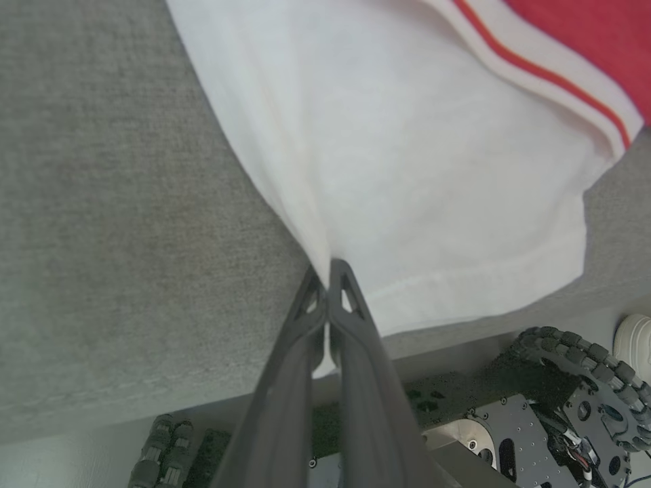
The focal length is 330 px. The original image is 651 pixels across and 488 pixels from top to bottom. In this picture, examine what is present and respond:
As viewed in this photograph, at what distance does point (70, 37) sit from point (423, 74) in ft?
0.281

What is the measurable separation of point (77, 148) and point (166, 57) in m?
0.029

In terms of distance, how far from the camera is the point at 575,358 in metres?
0.456

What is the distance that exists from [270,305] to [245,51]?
0.232 feet

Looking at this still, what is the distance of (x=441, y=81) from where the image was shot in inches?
3.62

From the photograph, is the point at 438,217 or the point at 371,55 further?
the point at 438,217

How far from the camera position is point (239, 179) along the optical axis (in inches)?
3.47

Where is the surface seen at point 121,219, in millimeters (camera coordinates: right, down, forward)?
(-51, -6, 82)

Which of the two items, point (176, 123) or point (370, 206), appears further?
point (370, 206)

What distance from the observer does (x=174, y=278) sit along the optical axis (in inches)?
3.58

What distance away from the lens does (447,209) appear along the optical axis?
10.9cm

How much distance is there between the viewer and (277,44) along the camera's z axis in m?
0.076

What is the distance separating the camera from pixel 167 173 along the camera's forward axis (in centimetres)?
8.2

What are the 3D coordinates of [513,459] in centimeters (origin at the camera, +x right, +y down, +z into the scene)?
(23.0, 26.5, 40.7)

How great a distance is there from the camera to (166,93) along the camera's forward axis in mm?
77

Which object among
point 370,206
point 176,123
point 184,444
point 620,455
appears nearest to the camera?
point 176,123

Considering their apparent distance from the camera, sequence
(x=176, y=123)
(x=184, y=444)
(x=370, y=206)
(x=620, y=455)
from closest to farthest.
(x=176, y=123) < (x=370, y=206) < (x=184, y=444) < (x=620, y=455)

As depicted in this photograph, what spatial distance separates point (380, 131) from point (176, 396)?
10.3 cm

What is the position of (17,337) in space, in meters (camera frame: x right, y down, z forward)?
(-0.080, 0.024, 0.082)

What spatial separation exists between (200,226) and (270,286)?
28mm

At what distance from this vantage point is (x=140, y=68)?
0.074 meters

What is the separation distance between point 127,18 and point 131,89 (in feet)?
0.051
